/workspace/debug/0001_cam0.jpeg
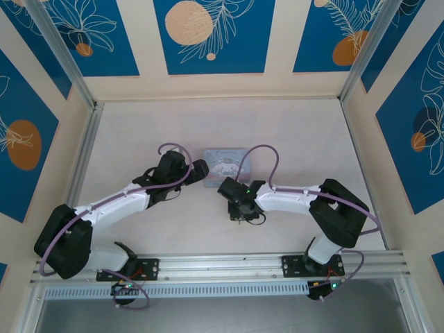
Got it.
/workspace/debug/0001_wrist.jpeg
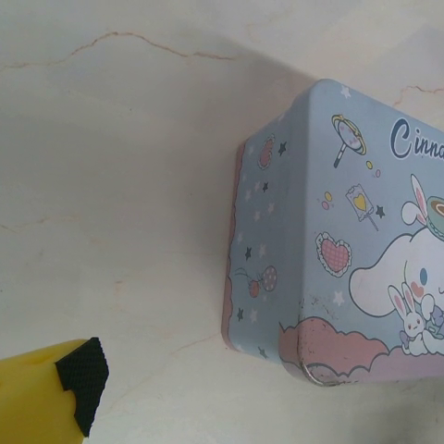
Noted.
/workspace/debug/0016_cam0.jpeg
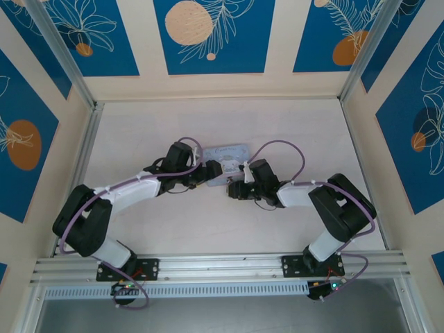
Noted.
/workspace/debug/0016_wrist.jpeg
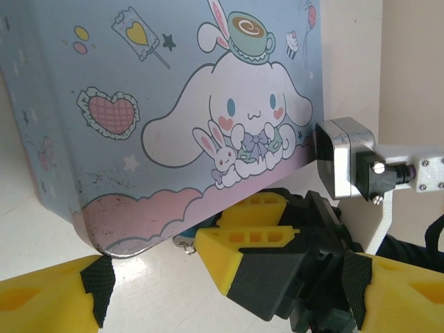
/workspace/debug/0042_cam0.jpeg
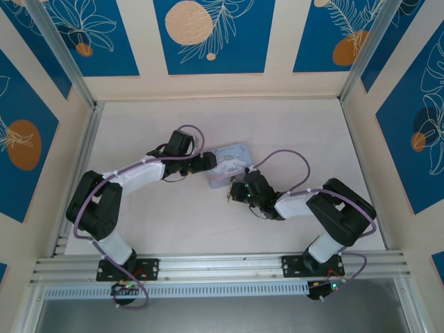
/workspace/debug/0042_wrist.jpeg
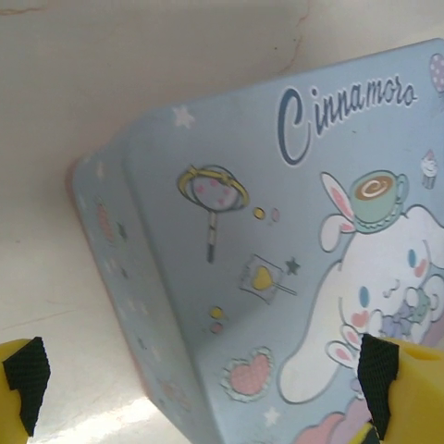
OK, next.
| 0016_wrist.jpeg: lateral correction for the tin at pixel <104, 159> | left by 4 centimeters |
